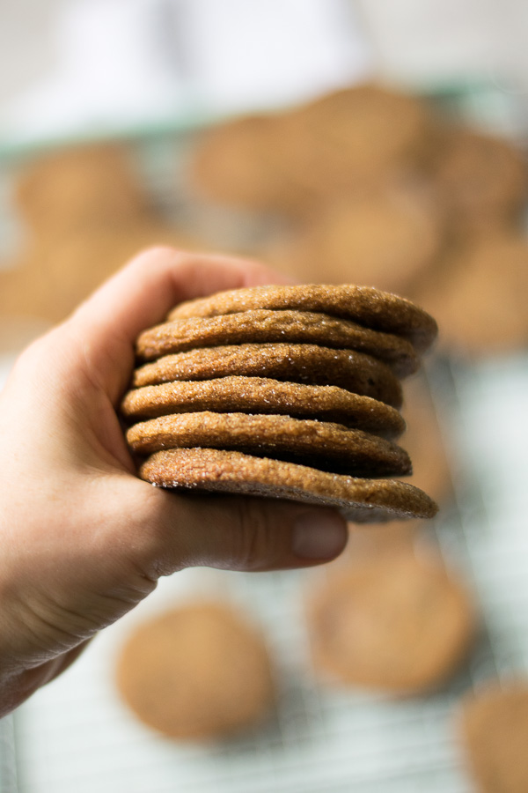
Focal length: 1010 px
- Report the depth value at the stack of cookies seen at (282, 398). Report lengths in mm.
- 270 mm
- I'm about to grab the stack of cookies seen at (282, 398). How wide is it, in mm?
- 74 mm
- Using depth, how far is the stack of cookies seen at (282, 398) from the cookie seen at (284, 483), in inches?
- 1.0 in
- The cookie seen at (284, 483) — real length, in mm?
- 77 mm
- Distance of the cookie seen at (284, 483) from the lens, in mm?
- 258 mm
